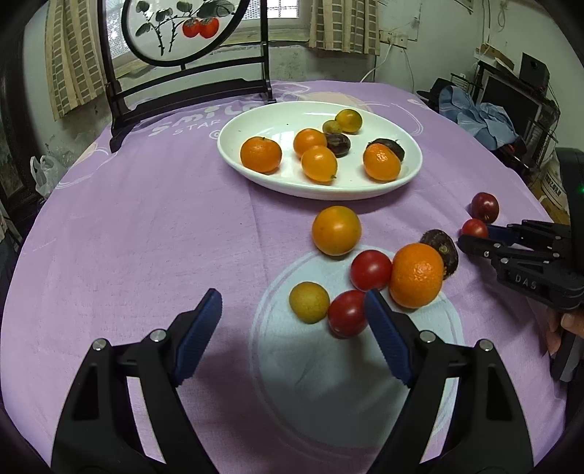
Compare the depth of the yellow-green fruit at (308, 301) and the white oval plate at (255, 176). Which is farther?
The white oval plate
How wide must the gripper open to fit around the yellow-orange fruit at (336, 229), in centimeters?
4 cm
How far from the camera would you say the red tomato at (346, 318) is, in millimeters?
122 mm
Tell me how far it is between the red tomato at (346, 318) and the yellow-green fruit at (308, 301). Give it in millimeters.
25 mm
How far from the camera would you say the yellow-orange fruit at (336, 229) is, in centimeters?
16 cm
